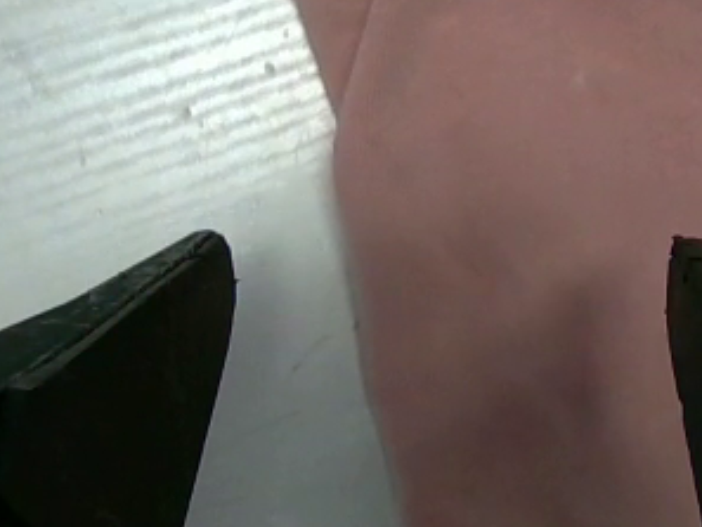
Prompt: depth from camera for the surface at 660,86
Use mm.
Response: 185 millimeters.

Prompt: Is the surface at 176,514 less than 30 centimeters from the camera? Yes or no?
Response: Yes.

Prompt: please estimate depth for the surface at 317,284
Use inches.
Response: 7.5 inches.

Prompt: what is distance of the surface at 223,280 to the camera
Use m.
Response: 0.150 meters.

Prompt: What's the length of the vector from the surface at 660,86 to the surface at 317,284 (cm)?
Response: 8.2 centimeters.

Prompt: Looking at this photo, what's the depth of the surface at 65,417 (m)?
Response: 0.099 meters.

